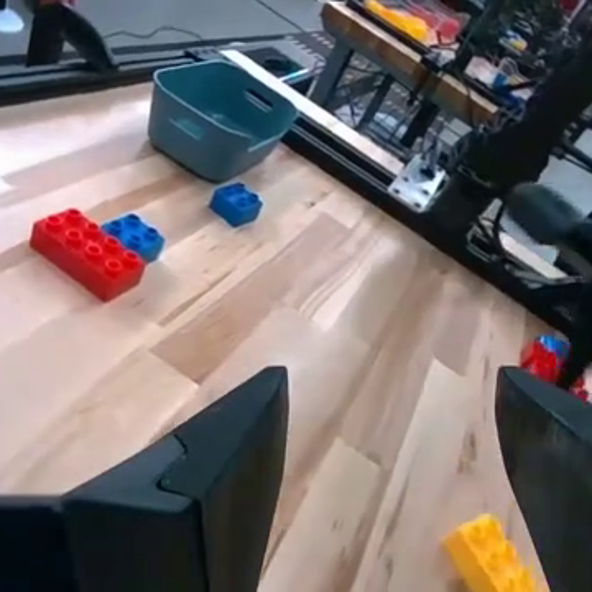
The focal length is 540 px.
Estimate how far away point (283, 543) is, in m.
0.276
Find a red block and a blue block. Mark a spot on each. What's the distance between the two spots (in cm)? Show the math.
Red block: pixel (73, 244), depth ≈ 33.0 cm
Blue block: pixel (138, 237), depth ≈ 36.0 cm
Gap in the image plane ≈ 3.0 cm
Depth gap = 36.0 − 33.0 = 3.0 cm
Straight-line distance = √(gap in the image plane² + depth gap²) = √(3.0² + 3.0²) = 4.2 cm
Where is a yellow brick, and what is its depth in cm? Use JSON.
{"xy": [482, 551], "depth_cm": 31.5}
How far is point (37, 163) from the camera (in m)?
0.395
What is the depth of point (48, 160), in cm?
40.3
